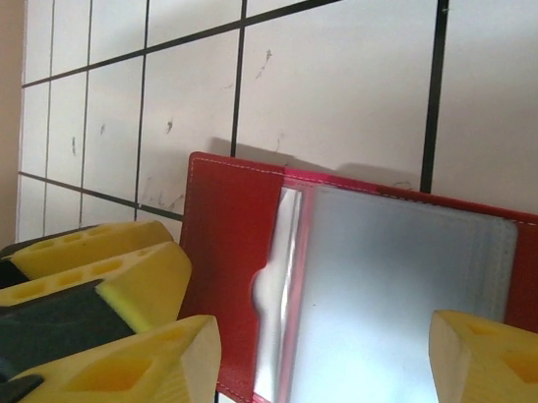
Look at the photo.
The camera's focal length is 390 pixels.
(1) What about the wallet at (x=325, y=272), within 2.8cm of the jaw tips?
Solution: No.
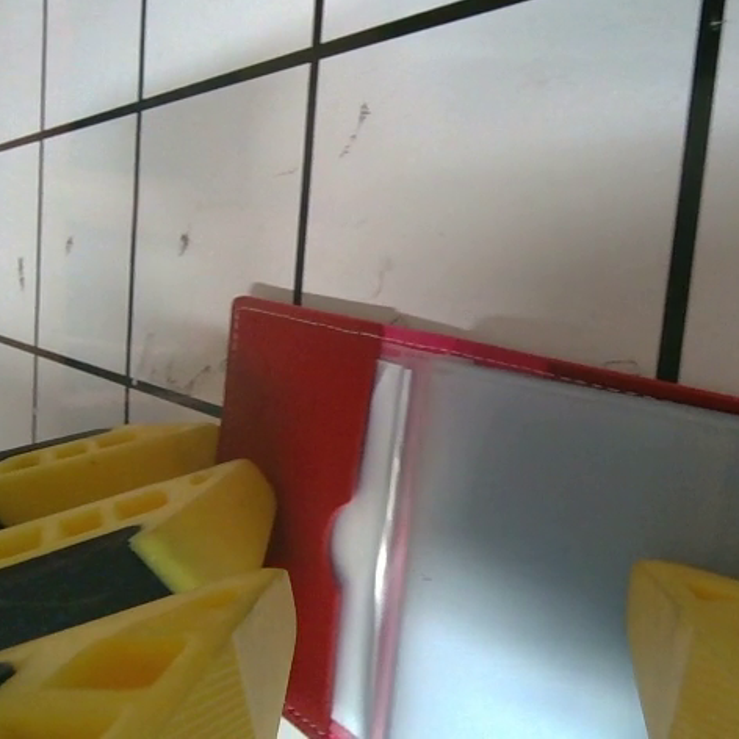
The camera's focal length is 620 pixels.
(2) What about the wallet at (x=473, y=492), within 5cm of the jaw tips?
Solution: Yes.
